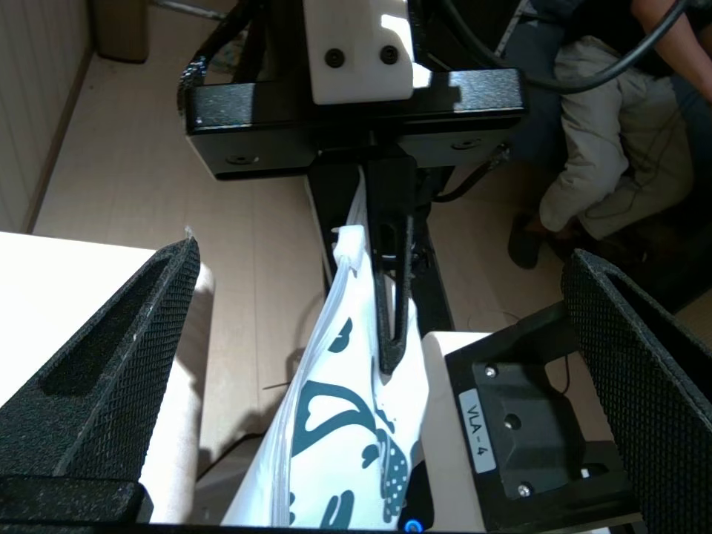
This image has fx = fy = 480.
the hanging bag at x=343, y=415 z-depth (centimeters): 13.3
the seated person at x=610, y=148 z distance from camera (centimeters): 139.2
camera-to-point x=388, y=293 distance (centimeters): 16.2
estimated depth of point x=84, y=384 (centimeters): 8.3
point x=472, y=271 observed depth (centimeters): 161.5
